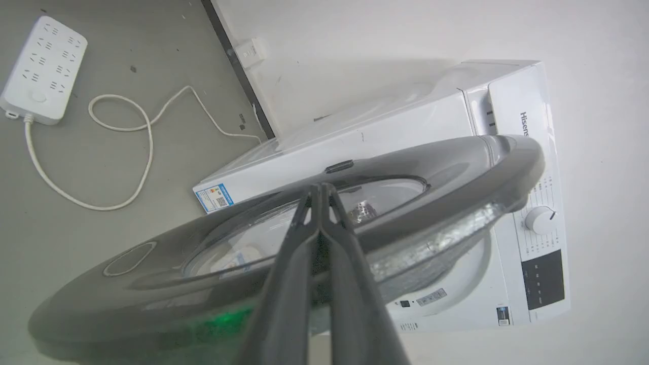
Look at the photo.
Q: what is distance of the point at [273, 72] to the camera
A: 1115 mm
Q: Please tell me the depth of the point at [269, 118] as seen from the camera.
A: 1193 mm
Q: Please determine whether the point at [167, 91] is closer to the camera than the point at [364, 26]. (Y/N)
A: Y
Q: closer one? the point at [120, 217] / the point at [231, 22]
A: the point at [120, 217]
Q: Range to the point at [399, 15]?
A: 903 mm
